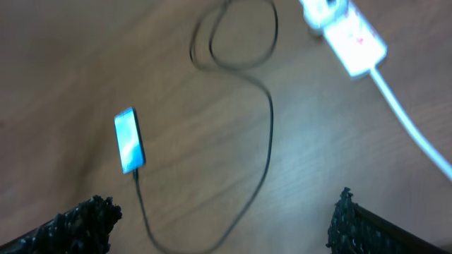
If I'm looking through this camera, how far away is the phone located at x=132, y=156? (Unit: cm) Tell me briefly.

The estimated depth of the phone located at x=132, y=156 from the camera is 58.4 cm.

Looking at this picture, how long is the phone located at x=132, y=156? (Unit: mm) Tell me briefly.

Along its longest axis, the phone located at x=132, y=156 measures 165 mm.

